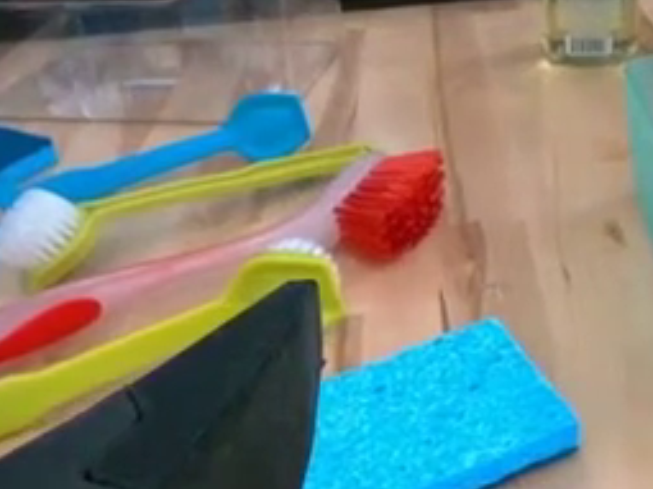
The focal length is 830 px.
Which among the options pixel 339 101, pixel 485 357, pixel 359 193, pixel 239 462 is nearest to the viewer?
pixel 239 462

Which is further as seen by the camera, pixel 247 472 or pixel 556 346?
pixel 556 346

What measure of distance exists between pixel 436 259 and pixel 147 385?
1.035 feet

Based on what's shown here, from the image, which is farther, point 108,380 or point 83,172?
point 83,172

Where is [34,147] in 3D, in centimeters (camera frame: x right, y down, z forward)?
(-17.1, -5.9, 52.7)

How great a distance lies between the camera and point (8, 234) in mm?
409

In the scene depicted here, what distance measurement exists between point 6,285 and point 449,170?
0.228 m

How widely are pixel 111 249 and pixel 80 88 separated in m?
0.181

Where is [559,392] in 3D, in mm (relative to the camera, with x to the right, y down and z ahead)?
(87, 55, 305)

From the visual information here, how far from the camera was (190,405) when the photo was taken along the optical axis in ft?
0.245

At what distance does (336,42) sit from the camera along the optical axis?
0.632 m

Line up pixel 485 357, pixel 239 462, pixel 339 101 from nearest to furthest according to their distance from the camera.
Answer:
pixel 239 462 → pixel 485 357 → pixel 339 101

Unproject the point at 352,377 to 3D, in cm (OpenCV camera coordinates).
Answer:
(1.0, 4.8, 30.8)

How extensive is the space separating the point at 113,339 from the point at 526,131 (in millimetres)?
256

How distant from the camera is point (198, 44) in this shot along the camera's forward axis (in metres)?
0.536

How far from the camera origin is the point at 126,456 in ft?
0.221

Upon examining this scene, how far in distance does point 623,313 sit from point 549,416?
80 millimetres

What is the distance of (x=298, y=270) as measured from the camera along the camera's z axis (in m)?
0.339

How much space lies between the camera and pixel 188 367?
0.083m

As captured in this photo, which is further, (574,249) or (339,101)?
(339,101)

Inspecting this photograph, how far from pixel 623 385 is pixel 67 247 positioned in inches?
9.99

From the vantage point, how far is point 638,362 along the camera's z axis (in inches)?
12.18

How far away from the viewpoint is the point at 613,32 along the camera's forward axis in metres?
0.457
